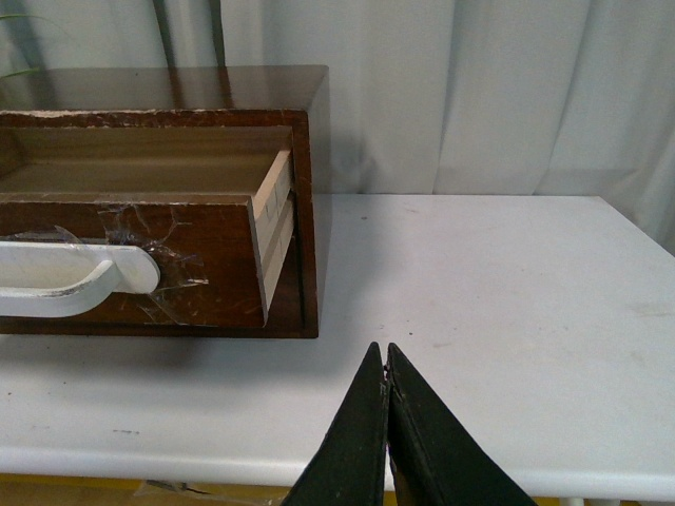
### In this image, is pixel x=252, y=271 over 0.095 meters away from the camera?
yes

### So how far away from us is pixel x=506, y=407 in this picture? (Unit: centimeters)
Depth: 33.0 centimeters.

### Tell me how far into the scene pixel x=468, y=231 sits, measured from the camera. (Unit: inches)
Maybe 22.3 inches.

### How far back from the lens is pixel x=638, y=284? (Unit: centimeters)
Estimated at 46.6 centimeters.

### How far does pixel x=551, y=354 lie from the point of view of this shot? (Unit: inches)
Around 14.8 inches.

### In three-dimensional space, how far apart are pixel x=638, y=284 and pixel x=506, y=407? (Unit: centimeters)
Close to 26.0 centimeters.

